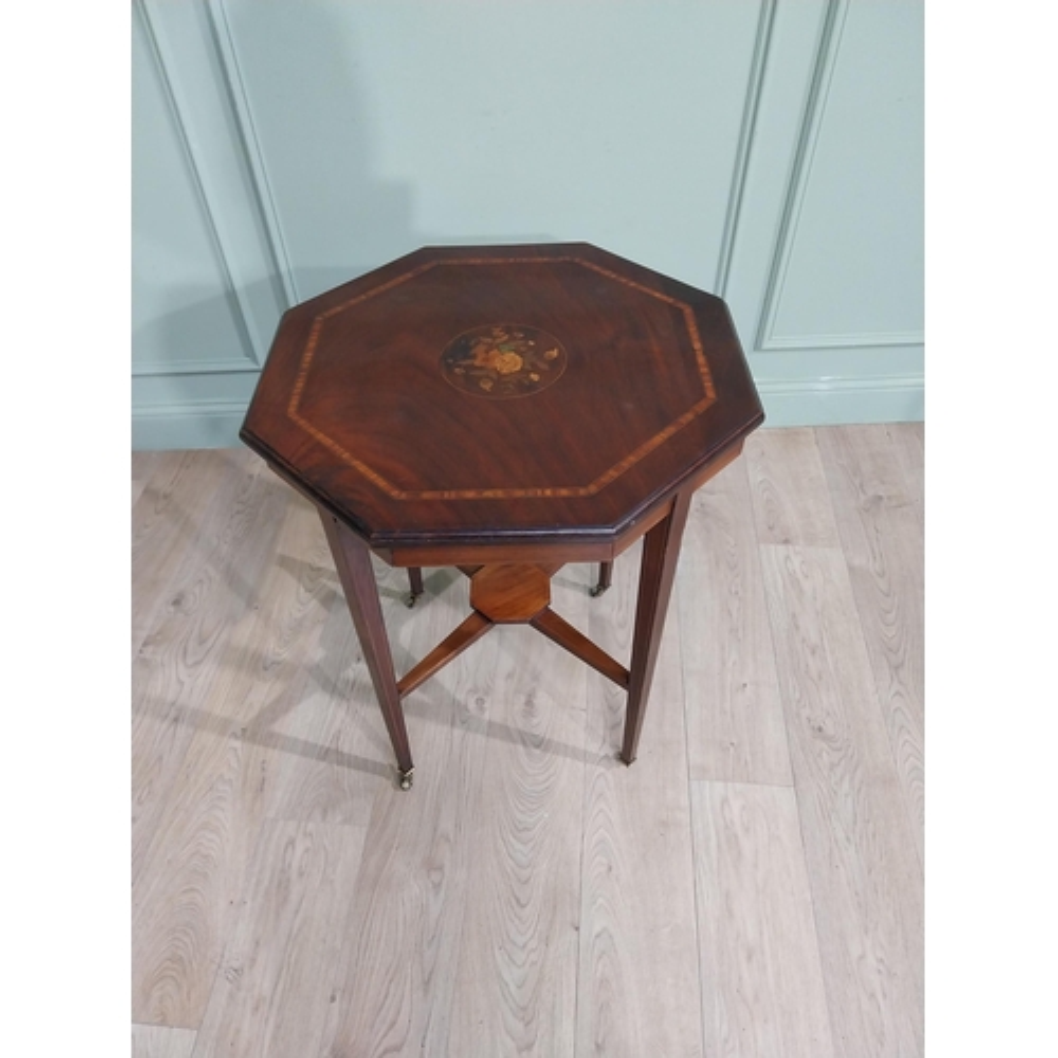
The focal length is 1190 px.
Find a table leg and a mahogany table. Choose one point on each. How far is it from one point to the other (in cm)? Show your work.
Table leg: at (371, 631), depth ≈ 162.9 cm
Mahogany table: at (502, 439), depth ≈ 148.2 cm
Difference in the image plane ≈ 31.1 cm
Depth difference = 162.9 − 148.2 = 14.7 cm
Straight-line distance = √(difference in the image plane² + depth difference²) = √(31.1² + 14.7²) = 34.4 cm
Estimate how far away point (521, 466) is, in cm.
144.8
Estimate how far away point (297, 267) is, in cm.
221.6
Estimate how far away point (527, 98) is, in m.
1.981
